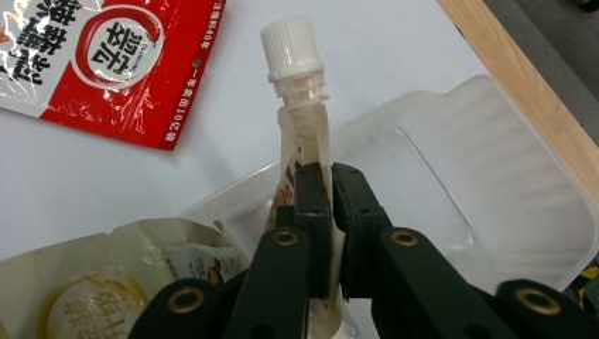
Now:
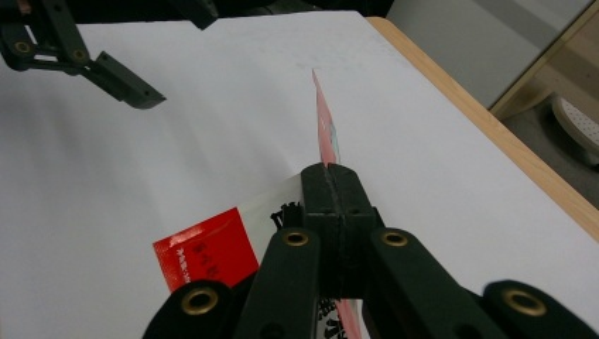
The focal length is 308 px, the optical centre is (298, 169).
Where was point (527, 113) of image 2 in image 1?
out of view
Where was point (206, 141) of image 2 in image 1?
out of view
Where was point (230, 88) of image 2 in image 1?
out of view
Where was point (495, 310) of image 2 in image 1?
on the gripper
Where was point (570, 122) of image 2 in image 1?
out of view
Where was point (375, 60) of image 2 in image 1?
out of view
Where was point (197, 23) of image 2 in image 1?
out of view
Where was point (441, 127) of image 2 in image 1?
out of view
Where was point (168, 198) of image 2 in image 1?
out of view
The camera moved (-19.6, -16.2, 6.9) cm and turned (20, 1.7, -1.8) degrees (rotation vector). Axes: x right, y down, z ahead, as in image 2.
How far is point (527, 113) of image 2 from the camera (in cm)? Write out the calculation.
Same point in image 1: out of view, so can't triangulate
Depth: about 161.7 cm
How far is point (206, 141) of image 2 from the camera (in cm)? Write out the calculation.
Same point in image 1: out of view, so can't triangulate
Depth: about 29.5 cm
